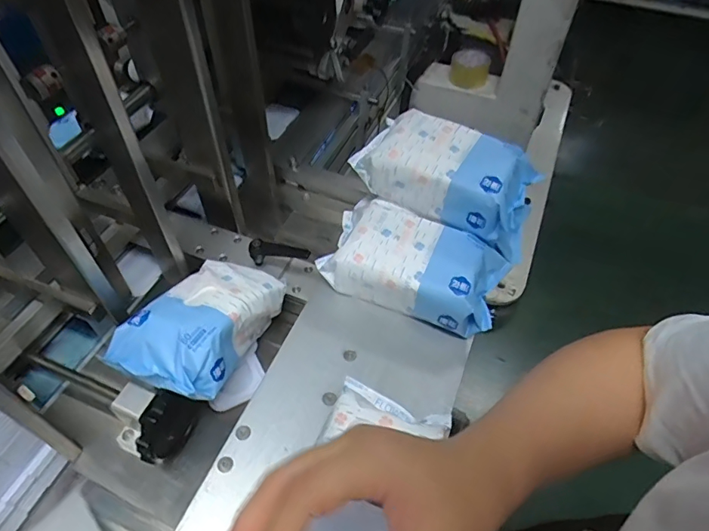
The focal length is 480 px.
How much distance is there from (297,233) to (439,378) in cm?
28.5

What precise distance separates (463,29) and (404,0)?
0.215 meters

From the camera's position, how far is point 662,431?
0.301 meters

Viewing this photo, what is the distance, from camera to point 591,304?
1.707 meters

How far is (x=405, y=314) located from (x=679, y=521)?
310 mm

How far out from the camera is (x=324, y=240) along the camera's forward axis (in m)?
0.646

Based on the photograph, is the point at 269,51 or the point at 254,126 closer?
the point at 254,126

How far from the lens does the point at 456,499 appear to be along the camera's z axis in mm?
215

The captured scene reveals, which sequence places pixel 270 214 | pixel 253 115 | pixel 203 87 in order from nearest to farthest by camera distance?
pixel 203 87 → pixel 253 115 → pixel 270 214

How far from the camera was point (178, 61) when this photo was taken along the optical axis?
0.450 m

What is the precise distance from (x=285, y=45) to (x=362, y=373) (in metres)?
0.502

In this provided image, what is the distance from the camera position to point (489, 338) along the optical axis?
1.588m

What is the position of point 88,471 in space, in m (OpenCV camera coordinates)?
(-0.299, 0.232, 0.539)

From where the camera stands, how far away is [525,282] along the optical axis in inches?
62.81

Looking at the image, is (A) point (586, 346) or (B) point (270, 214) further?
(B) point (270, 214)

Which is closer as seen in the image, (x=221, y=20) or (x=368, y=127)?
(x=221, y=20)

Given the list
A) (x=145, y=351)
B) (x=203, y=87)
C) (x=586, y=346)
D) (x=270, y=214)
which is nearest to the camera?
(x=586, y=346)

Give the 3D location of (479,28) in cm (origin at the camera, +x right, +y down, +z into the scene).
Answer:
(28.5, -54.3, 110.0)

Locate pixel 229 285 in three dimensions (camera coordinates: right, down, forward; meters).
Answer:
(-0.125, 0.020, 0.483)

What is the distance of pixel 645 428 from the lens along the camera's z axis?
0.318 m

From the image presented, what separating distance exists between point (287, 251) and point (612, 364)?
324mm

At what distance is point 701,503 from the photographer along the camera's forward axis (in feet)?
0.756

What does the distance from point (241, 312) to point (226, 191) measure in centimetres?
18.0
